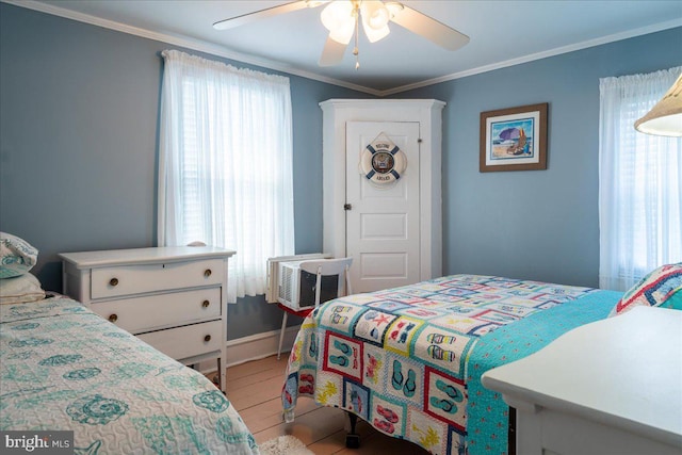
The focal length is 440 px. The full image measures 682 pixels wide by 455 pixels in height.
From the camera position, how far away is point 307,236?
404cm

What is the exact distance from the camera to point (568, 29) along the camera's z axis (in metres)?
3.02

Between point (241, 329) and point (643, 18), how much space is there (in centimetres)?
360

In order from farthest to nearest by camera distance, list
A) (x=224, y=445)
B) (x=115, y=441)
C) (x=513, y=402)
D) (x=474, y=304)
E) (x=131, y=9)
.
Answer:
(x=131, y=9)
(x=474, y=304)
(x=224, y=445)
(x=115, y=441)
(x=513, y=402)

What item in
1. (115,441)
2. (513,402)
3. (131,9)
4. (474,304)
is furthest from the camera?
(131,9)

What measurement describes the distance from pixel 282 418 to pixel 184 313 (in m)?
0.85

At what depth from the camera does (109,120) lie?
2.91 meters

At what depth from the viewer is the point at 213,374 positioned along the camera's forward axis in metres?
3.26

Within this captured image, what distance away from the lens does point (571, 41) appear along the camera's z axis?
3236mm

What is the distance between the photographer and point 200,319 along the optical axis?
2740 millimetres

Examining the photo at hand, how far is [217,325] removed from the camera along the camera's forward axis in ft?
9.29

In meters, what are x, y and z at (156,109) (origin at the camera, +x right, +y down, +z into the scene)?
(-1.31, -0.84, 3.11)

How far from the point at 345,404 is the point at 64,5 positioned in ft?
9.19

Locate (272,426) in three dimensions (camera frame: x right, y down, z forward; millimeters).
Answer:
(-384, 1113, 2463)

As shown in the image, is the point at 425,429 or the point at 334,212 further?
the point at 334,212

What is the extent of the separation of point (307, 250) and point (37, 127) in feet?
7.26

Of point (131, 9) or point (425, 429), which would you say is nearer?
point (425, 429)

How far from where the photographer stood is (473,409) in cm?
155

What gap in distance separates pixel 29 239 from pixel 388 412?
7.54 ft

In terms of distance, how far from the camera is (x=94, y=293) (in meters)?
2.32

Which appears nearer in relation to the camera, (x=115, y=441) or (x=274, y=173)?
(x=115, y=441)

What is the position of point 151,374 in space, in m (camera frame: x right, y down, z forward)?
(-0.49, 0.38, 1.13)

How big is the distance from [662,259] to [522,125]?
1.43m
